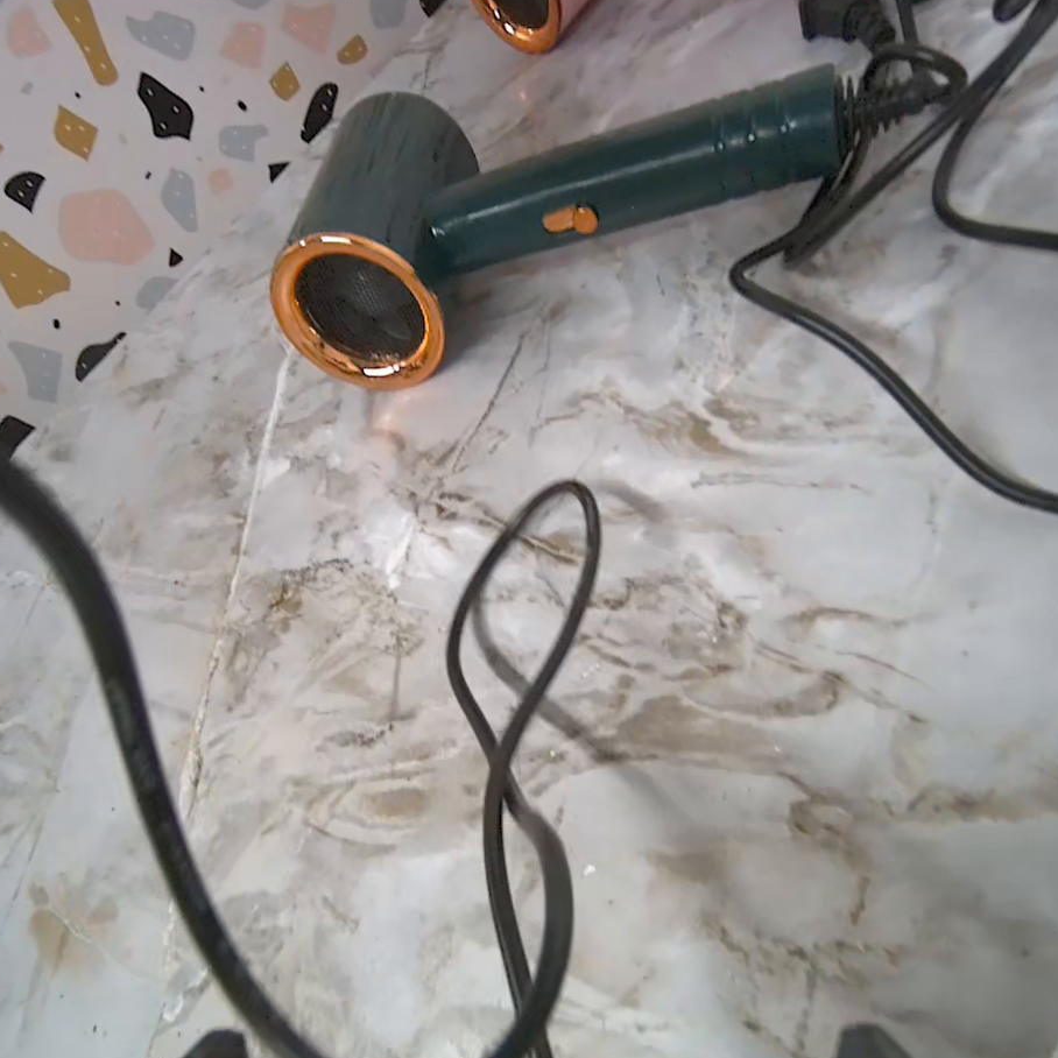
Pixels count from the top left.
The object referred to as the handle near (757, 140) is roughly 16.3 centimeters long.
The camera is separated from the handle near (757, 140) by 28.2 centimeters.
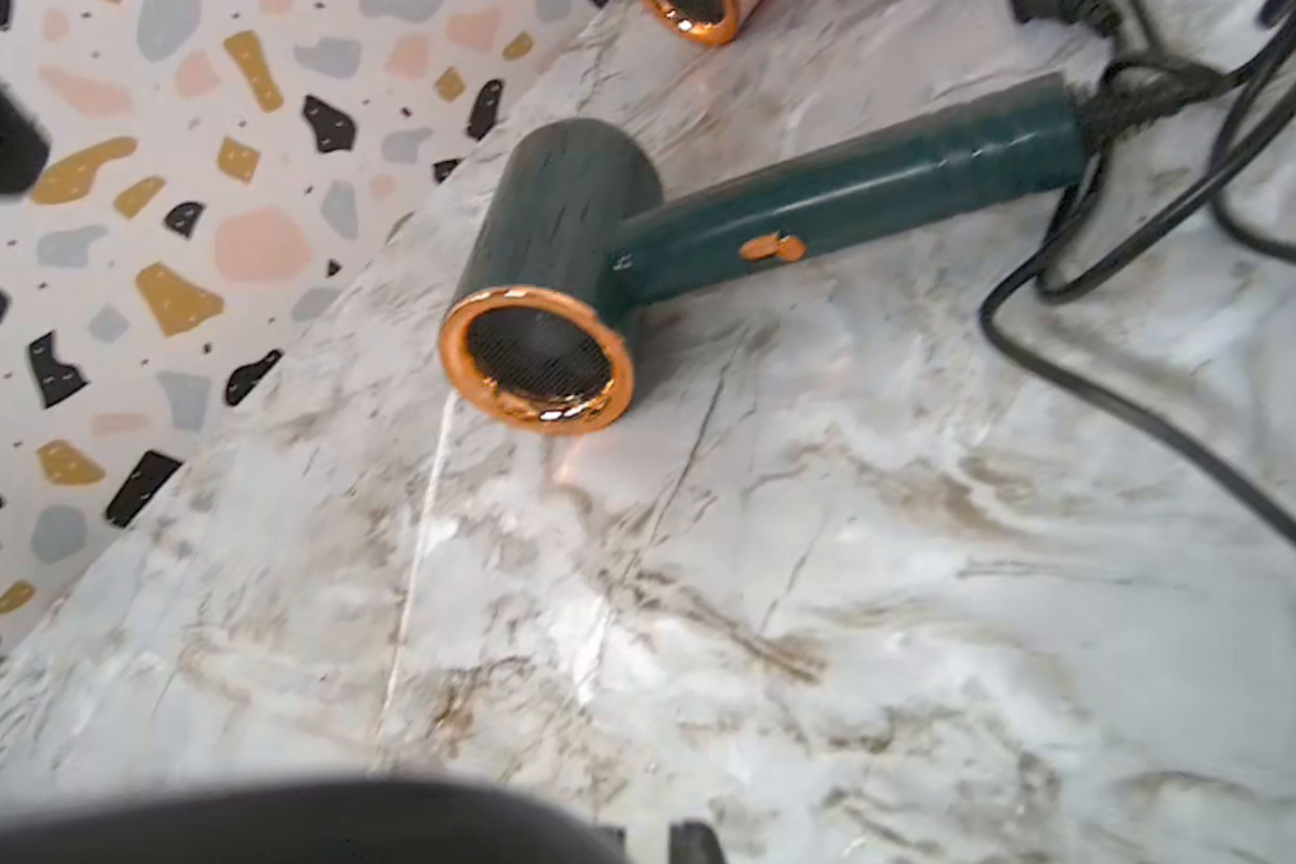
The camera is separated from the handle near (998, 149) by 28.5 centimeters.
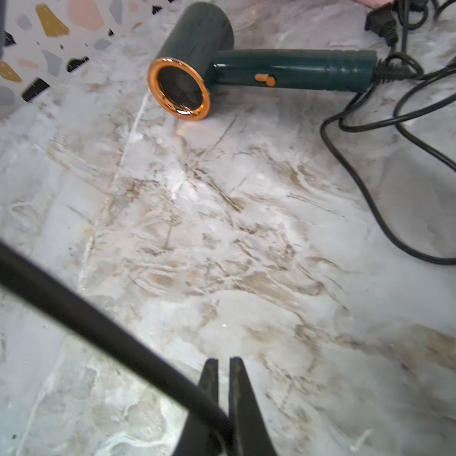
The camera is separated from the dark green hair dryer near (197, 62) by 26.7 centimeters.
